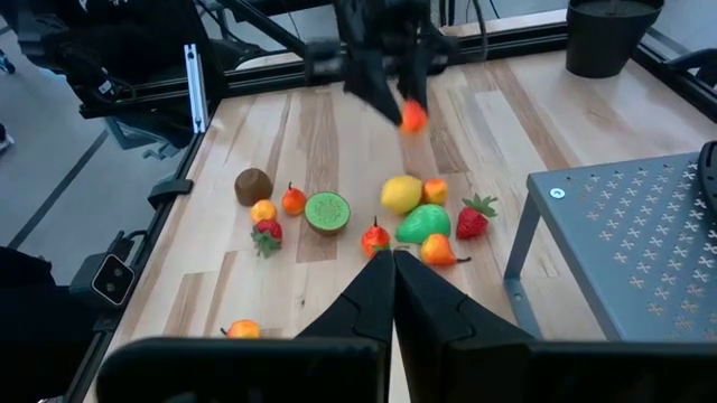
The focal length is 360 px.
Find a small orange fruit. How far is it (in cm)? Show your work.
Pixel: (240, 328)
Edges: (229, 328), (259, 328)
Size in the image = 259 - 229 = 30 px
True size ≈ 2.7 cm
Depth = focal length × true size / size in the image = 360 × 2.7 / 30 = 32.4 cm
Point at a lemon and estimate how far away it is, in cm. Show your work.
Pixel: (401, 190)
Edges: (381, 195), (420, 195)
Size in the image = 420 - 381 = 39 px
True size ≈ 4.5 cm
Depth = focal length × true size / size in the image = 360 × 4.5 / 39 = 41.5 cm
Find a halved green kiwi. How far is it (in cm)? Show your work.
Pixel: (327, 212)
Edges: (304, 213), (350, 213)
Size in the image = 350 - 304 = 46 px
True size ≈ 5.1 cm
Depth = focal length × true size / size in the image = 360 × 5.1 / 46 = 39.9 cm
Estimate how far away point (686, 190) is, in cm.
22.9
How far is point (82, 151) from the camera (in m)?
2.203
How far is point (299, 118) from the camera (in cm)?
61.4
